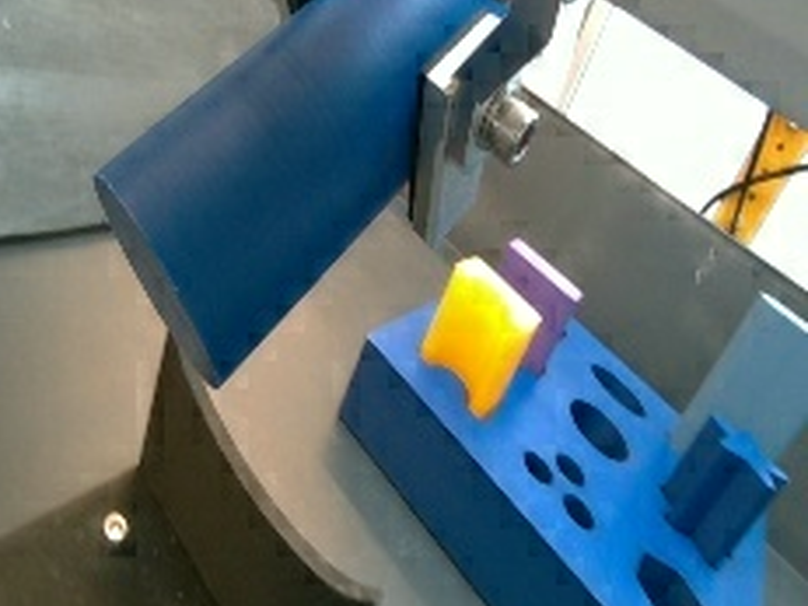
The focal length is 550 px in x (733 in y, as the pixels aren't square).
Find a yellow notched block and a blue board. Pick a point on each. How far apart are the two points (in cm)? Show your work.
Yellow notched block: pixel (484, 327), depth: about 32.4 cm
Blue board: pixel (550, 509), depth: about 28.9 cm
Offset across the image: about 7.4 cm
Depth offset = 32.4 - 28.9 = 3.5 cm
Distance = sqrt(offset across the image^2 + depth offset^2) = sqrt(7.4^2 + 3.5^2) = 8.2 cm
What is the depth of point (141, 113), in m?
0.407
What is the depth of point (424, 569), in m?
0.296
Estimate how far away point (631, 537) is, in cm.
30.0
